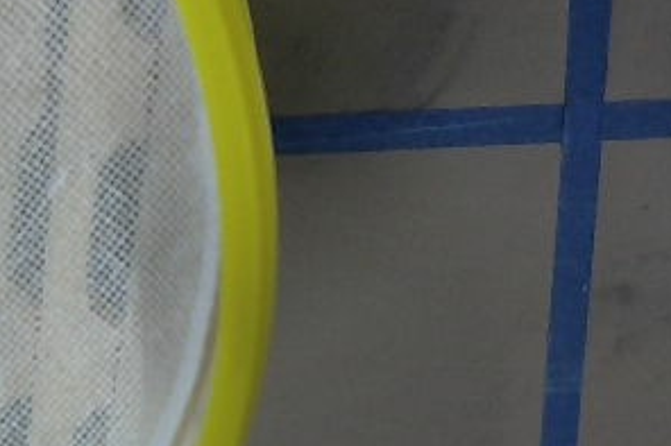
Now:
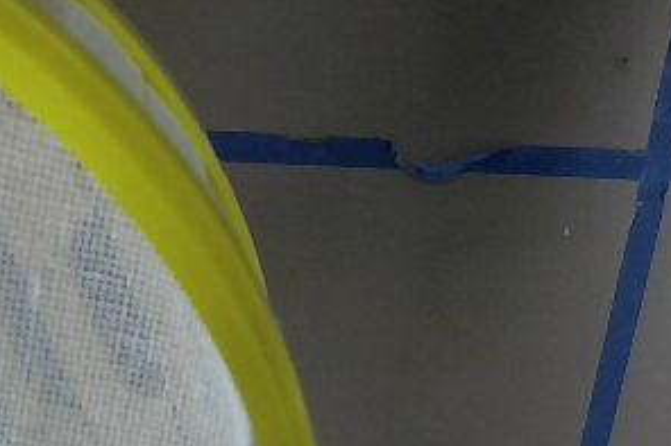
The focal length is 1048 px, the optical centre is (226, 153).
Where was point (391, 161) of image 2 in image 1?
out of view
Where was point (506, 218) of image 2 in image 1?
out of view
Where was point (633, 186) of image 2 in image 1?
out of view
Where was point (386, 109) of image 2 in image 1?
out of view
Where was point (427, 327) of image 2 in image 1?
out of view
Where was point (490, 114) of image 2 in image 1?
out of view
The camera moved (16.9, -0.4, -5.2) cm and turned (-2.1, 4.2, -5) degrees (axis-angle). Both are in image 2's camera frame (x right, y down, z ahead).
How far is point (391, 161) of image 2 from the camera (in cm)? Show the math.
In image 1: out of view, so can't triangulate
Depth by eye: about 32.5 cm
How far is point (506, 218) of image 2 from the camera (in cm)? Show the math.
In image 1: out of view, so can't triangulate
Depth by eye: about 33.4 cm
